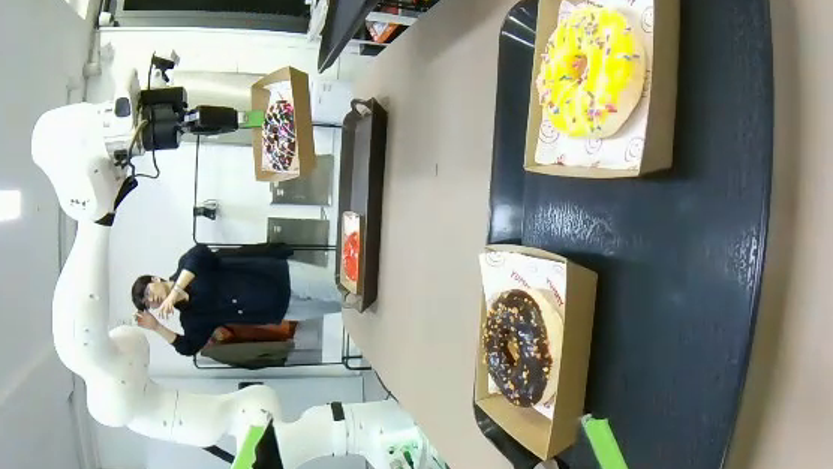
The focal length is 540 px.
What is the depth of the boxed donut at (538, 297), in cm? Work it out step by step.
True size ≈ 15.2 cm
Opposite edges: (531, 451), (538, 249)
Size in the image = √((538 − 531)² + (451 − 249)²) = 202 px
Depth = focal length × true size / size in the image = 540 × 15.2 / 202 = 40.6 cm
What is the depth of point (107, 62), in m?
3.672
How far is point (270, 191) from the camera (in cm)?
419.8
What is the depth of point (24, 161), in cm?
267.0
